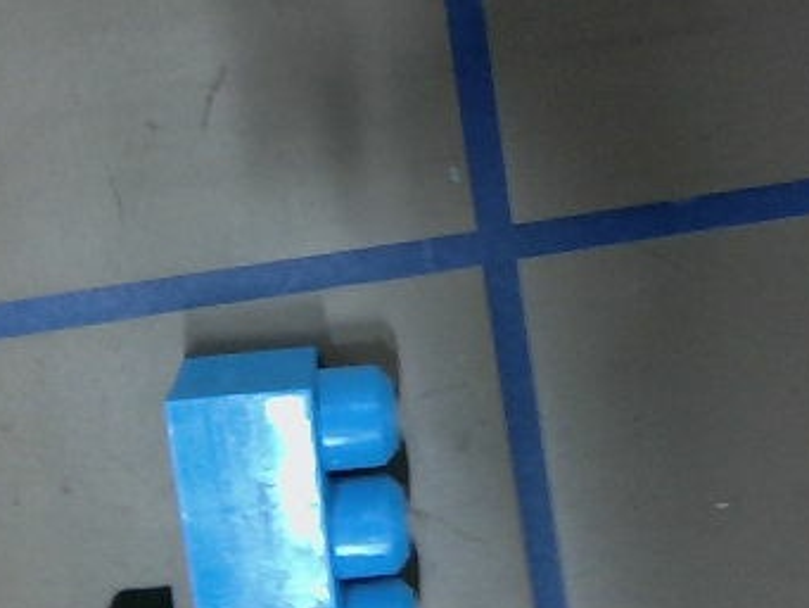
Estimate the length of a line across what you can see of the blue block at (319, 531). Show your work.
Actual size ≈ 5.6 cm
Edge pixels: (186, 545), (406, 522)
Size in the image = √((406 − 186)² + (545 − 522)²) = 221 px
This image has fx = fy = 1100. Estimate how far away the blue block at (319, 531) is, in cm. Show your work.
Depth = focal length × actual size ÷ size in the image = 1100 × 5.6 ÷ 221 = 27.9 cm
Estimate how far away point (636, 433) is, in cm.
30.7
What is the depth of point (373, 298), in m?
0.295
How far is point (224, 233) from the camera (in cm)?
28.9
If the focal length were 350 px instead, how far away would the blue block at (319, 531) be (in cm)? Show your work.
Depth = focal length × actual size ÷ size in the image = 350 × 5.6 ÷ 221 = 8.9 cm
